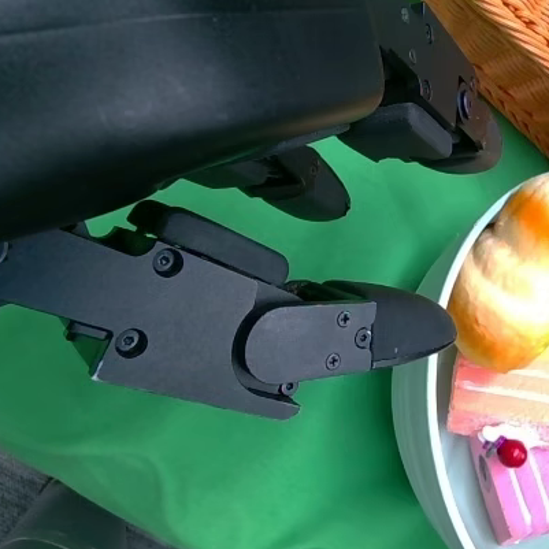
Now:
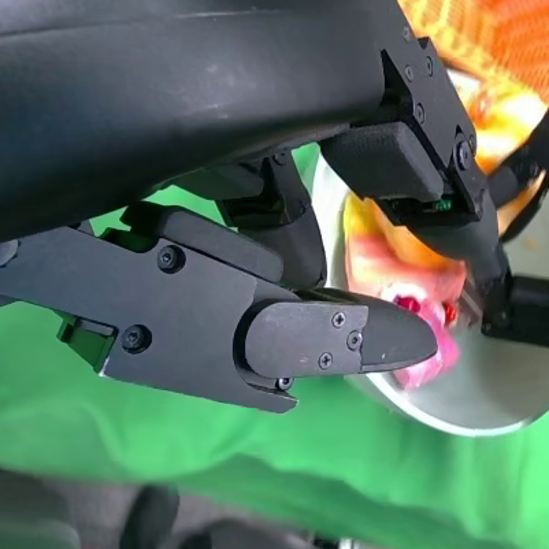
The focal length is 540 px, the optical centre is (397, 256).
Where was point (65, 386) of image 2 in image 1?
[140, 430]
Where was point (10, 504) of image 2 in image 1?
[70, 519]
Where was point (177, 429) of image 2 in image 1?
[242, 506]
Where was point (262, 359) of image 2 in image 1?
on the gripper
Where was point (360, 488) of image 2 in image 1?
out of view
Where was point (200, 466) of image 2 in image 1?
out of view
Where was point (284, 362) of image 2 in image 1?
on the gripper
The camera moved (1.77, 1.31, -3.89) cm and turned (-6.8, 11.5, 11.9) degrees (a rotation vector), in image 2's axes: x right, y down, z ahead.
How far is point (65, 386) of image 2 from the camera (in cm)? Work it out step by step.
Same point in image 1: (140, 430)
Lens distortion: too large to triangulate
Depth by eye ≈ 25.3 cm
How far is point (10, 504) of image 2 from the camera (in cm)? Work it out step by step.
Same point in image 1: (70, 519)
Lens distortion: too large to triangulate
Depth by eye ≈ 37.2 cm
